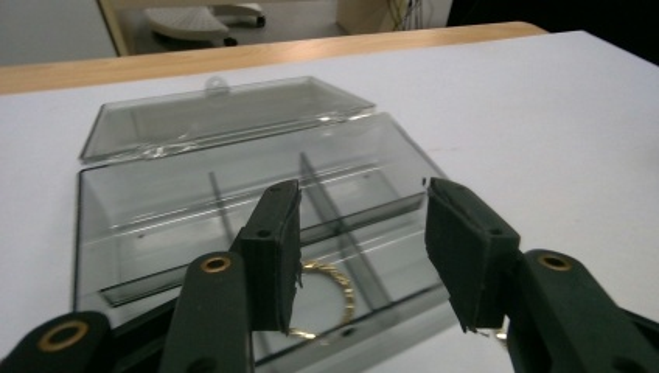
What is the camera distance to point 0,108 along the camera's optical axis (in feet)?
0.882

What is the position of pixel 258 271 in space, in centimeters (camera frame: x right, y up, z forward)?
(-1.5, -1.8, 7.1)

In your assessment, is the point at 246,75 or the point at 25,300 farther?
the point at 246,75

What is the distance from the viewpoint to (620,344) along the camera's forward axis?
0.158ft

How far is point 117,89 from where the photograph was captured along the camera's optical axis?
302 millimetres

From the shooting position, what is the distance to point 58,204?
208 millimetres

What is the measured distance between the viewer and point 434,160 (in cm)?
27.1

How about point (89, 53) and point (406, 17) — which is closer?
point (89, 53)

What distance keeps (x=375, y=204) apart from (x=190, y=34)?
1683mm

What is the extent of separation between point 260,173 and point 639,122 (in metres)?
0.397

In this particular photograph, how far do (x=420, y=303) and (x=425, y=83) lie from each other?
0.273m

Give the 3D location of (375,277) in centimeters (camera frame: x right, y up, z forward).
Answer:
(2.5, -5.0, 18.5)

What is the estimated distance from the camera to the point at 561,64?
17.20 inches

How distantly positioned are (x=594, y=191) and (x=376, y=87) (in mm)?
209

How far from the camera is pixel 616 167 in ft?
0.956

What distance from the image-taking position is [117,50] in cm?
119.7

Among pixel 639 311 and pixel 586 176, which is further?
pixel 586 176
